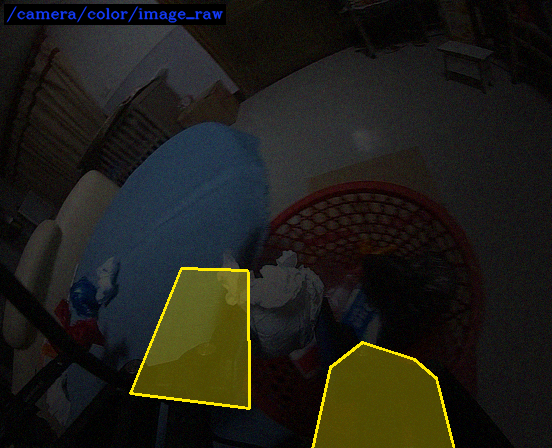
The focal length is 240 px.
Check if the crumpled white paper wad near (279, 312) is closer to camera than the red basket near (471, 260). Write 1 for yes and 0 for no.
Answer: 1
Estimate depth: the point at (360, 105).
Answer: around 1271 millimetres
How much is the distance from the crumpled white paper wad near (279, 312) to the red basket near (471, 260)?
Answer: around 154 millimetres
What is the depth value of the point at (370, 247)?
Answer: around 272 millimetres
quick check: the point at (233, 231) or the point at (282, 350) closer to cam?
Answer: the point at (282, 350)
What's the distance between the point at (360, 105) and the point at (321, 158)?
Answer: around 471 millimetres
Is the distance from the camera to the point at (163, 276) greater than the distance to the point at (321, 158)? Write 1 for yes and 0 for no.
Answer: 0
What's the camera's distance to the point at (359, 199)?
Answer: around 242 millimetres
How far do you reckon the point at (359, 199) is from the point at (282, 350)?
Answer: around 186 millimetres
